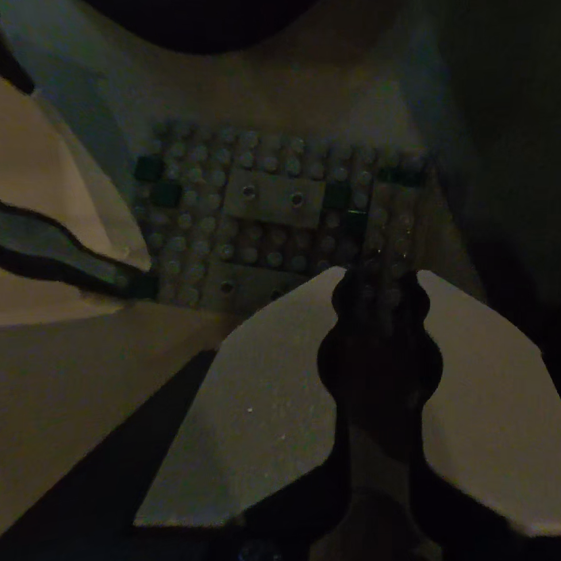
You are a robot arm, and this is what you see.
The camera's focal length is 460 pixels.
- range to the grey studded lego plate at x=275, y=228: 15.9 cm
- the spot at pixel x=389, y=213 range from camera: 14.9 cm
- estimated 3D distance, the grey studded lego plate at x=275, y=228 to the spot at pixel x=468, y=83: 7.5 cm
